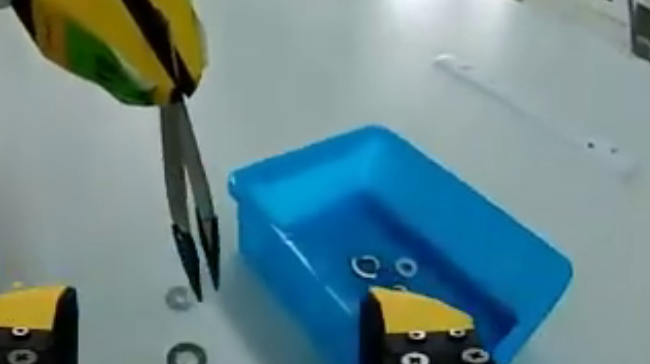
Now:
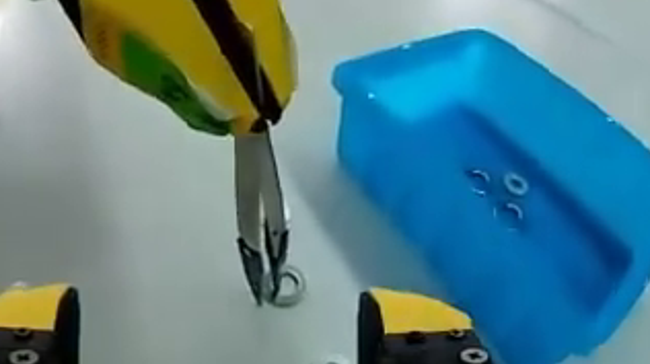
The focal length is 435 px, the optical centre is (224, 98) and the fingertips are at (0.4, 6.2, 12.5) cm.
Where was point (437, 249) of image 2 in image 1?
[322, 330]
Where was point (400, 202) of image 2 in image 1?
[291, 290]
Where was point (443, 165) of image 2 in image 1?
[334, 256]
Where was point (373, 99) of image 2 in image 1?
[266, 203]
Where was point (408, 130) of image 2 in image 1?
[300, 228]
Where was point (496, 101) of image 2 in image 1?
[392, 190]
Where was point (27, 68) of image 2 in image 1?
out of view
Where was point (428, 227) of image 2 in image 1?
[316, 311]
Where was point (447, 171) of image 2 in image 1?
[338, 261]
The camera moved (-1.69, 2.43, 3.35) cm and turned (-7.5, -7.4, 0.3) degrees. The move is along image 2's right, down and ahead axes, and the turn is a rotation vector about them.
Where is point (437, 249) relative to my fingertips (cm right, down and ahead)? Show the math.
Same point in image 1: (322, 330)
Lens distortion: too large to triangulate
Depth by eye ≈ 15.6 cm
Right of the camera ≈ 8.8 cm
Down from the camera ≈ 6.3 cm
Offset = (right, down, depth) - fingertips = (8.8, 6.3, 15.6) - (0.4, 6.2, 12.5) = (8.4, 0.1, 3.1) cm
Would closing now pinch that exact spot? no
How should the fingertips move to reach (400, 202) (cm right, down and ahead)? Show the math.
Same point in image 1: (291, 290)
Lens distortion: too large to triangulate
Depth by eye ≈ 17.6 cm
Right of the camera ≈ 7.7 cm
Down from the camera ≈ 4.6 cm
Offset = (right, down, depth) - fingertips = (7.7, 4.6, 17.6) - (0.4, 6.2, 12.5) = (7.3, -1.6, 5.1) cm
Would closing now pinch that exact spot? no
